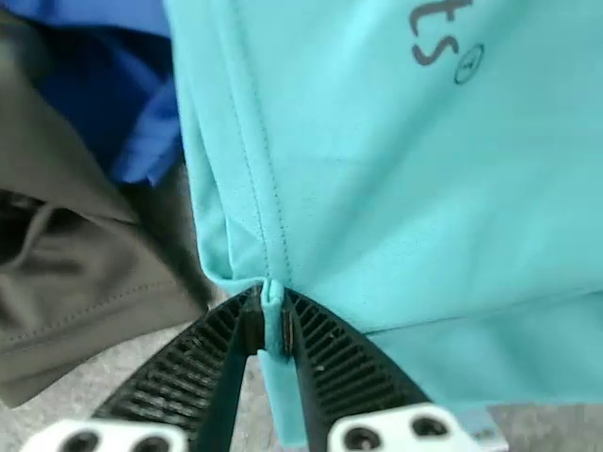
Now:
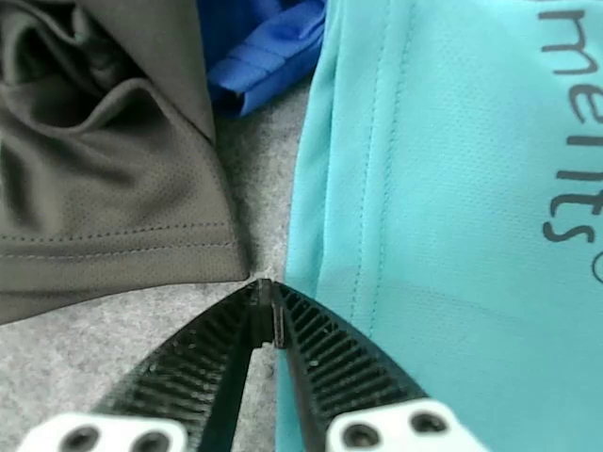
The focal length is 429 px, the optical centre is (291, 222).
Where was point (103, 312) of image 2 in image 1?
[102, 364]
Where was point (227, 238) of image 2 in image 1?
[179, 290]
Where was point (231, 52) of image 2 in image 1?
[124, 145]
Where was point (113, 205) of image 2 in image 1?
[74, 291]
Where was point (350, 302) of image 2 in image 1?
hidden
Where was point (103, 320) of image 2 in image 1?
[104, 371]
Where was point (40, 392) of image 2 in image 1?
hidden
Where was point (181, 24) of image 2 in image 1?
[68, 162]
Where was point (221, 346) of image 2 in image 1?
on the gripper
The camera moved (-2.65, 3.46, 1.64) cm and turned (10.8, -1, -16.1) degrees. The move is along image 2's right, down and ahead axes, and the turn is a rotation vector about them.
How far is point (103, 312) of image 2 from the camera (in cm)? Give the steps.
Match in image 1: (102, 364)
Lens distortion: small
Corrected for the turn = (102, 364) rotated by (-10.8, 1, 16.1) degrees = (52, 395)
Shift in y = 395 - 312 = 83 px
Pixels from centre = 395 - 222 = 173 px
Depth = (focal length × move down - pixels from centre × move ahead) / shift = (429 × 3.46 - 173 × 1.64) / 83 = (1484.34 - 283.72) / 83 = 1200.62 / 83 = 14.5 cm
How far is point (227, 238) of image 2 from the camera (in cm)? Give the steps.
Match in image 1: (179, 290)
Lens distortion: small
Corrected for the turn = (179, 290) rotated by (-10.8, 1, 16.1) degrees = (156, 340)
Shift in y = 340 - 238 = 102 px
Pixels from centre = 340 - 222 = 118 px
Depth = (focal length × move down - pixels from centre × move ahead) / shift = (429 × 3.46 - 118 × 1.64) / 102 = (1484.34 - 193.52) / 102 = 1290.82 / 102 = 12.7 cm
